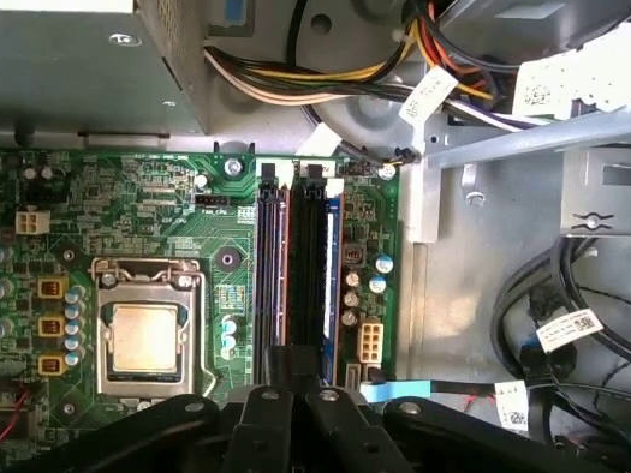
Query: Can you estimate how wide the processor socket located at x=149, y=298 actually is?
Result: 1.9 inches
Query: Give me the depth of the processor socket located at x=149, y=298.
Result: 8.7 inches
Query: How far is it from the processor socket located at x=149, y=298 over to the green motherboard located at x=51, y=270?
Result: 1.9 inches
